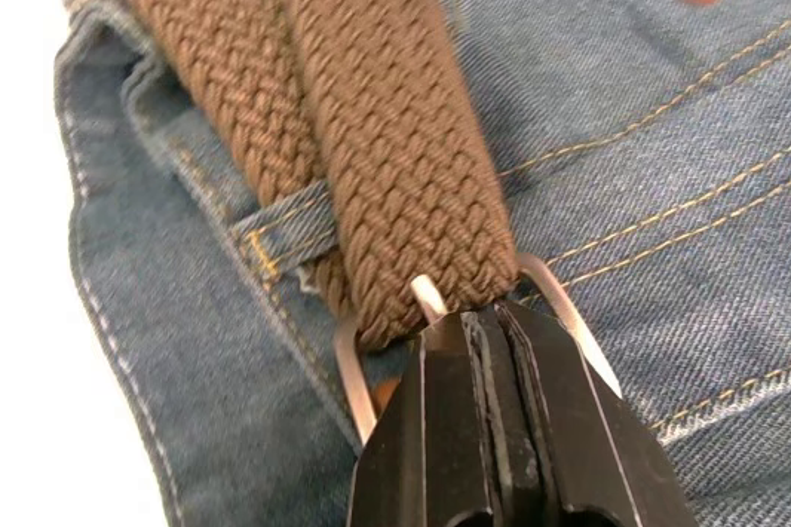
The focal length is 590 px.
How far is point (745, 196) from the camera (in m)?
0.12
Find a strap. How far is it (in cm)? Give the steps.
Position in the image: (343, 80)
Endpoints: (242, 169), (444, 28)
Size in the image = √((444 - 242)² + (169 - 28)²) = 246 px
Actual size ≈ 4.9 cm
Depth = focal length · actual size / size in the image = 590 · 4.9 / 246 = 11.8 cm
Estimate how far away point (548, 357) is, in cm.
7.4
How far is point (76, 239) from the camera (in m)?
0.12
